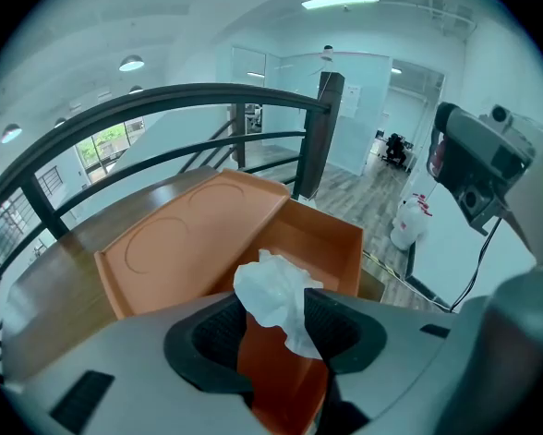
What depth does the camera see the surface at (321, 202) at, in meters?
1.92
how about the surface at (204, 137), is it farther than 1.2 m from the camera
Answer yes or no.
Yes
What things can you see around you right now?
I can see a crumpled white wad, an orange-brown box with its lid, a dark curved railing, a white plastic bag, a black cable and ceiling lights.
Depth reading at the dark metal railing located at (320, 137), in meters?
1.10
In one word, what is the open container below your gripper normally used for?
Storage
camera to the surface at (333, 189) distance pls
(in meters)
2.22
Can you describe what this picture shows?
My gripper is holding a crumpled white wad over an open orange-brown box, with a dark railing and a bright indoor space behind it.
